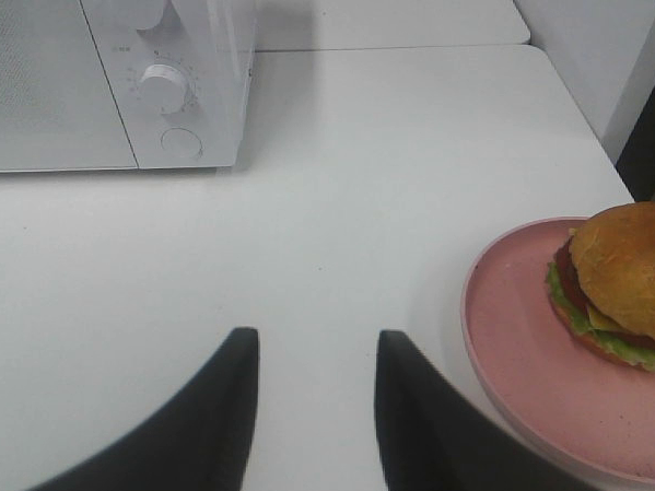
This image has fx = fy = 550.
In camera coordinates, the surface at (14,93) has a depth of 40.4 cm.
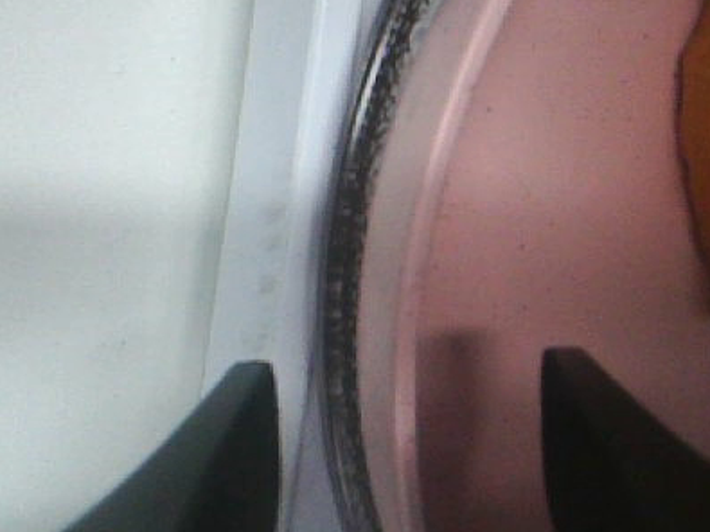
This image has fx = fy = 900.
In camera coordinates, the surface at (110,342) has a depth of 19.4 cm.
